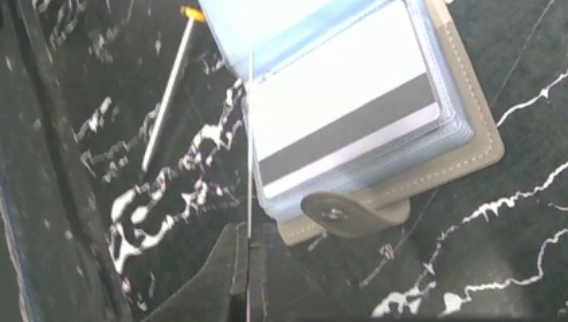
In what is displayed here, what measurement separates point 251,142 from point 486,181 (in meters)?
0.106

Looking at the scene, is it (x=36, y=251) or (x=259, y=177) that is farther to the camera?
(x=36, y=251)

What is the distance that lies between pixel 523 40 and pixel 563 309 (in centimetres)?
9.4

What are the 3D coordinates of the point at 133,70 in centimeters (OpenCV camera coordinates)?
(-9.2, -5.6, 35.3)

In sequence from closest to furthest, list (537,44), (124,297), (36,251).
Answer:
(537,44) < (124,297) < (36,251)

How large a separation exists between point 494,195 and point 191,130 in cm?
16.5

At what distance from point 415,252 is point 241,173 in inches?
3.91

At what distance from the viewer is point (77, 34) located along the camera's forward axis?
1.306ft

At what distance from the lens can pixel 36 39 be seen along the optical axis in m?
0.435

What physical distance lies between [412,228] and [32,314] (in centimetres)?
29.2

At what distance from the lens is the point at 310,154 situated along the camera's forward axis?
9.55 inches

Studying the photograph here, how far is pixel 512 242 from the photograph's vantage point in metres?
0.208

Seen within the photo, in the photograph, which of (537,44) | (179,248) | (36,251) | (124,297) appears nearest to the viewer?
(537,44)

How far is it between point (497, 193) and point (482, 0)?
0.240ft

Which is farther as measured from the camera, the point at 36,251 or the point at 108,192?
the point at 36,251

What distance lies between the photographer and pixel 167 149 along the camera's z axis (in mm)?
326

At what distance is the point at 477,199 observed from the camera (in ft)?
0.711

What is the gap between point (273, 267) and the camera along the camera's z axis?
0.108 m

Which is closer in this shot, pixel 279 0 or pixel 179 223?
pixel 279 0

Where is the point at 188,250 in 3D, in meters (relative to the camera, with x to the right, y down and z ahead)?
(-0.051, 0.047, 0.309)

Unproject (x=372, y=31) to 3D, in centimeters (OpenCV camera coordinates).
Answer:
(3.5, -5.2, 23.3)

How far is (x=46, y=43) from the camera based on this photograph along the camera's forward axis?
0.424 metres

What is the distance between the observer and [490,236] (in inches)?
8.35
